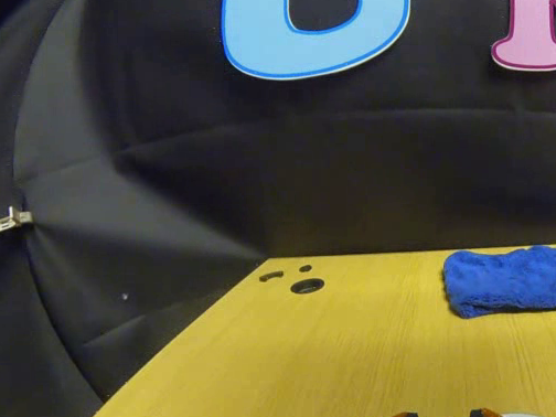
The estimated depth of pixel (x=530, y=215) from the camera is forty-four centimetres.
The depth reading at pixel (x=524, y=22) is thirty-four centimetres.
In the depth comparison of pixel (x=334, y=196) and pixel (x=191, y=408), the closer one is pixel (x=191, y=408).
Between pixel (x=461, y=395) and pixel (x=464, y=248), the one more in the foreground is pixel (x=461, y=395).
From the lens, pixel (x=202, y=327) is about forty-nine centimetres away.
